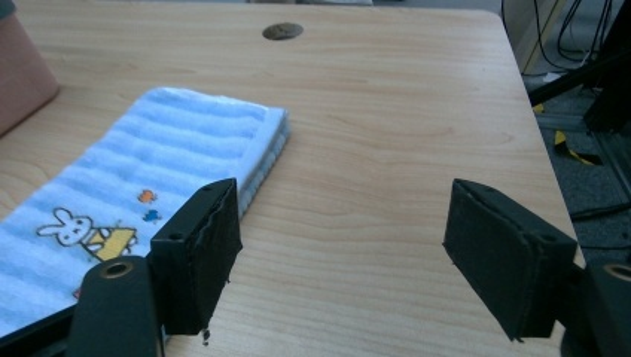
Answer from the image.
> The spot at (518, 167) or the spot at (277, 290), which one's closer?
the spot at (277, 290)
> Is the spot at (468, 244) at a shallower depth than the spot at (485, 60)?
yep
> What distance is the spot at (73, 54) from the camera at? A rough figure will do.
roughly 380 millimetres
